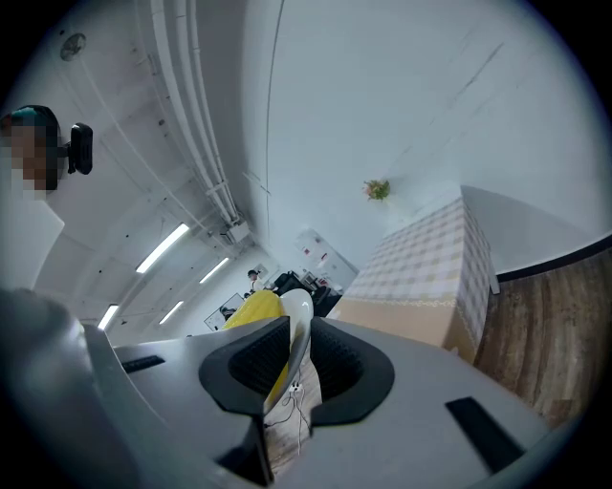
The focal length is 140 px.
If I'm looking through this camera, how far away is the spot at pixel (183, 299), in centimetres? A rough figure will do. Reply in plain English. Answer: The spot at pixel (183, 299) lies at roughly 366 centimetres from the camera.
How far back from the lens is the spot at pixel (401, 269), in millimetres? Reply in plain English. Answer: The range from the camera to the spot at pixel (401, 269) is 488 millimetres.
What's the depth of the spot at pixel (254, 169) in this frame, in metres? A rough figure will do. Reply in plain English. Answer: In this image, the depth of the spot at pixel (254, 169) is roughly 1.67 metres.
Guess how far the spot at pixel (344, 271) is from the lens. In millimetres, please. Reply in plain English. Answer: The z-distance from the camera to the spot at pixel (344, 271) is 1690 millimetres.
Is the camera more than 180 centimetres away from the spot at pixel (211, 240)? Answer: Yep
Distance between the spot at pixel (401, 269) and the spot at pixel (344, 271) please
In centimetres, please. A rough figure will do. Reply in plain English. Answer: The real-world distance between the spot at pixel (401, 269) and the spot at pixel (344, 271) is approximately 123 centimetres.
